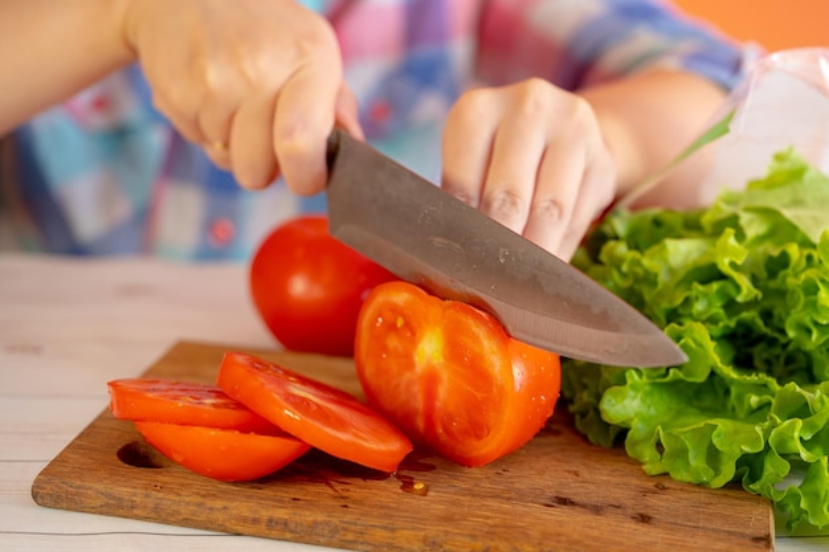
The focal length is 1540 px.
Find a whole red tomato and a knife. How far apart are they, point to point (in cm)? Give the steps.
Whole red tomato: at (311, 286), depth ≈ 75.1 cm
Knife: at (481, 262), depth ≈ 63.0 cm
Gap in the image plane ≈ 7.8 cm
Depth gap = 75.1 − 63.0 = 12.1 cm
Distance = √(gap in the image plane² + depth gap²) = √(7.8² + 12.1²) = 14.4 cm
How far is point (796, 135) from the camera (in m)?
0.747
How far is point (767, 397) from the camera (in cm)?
62.4
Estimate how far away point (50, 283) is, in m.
0.879
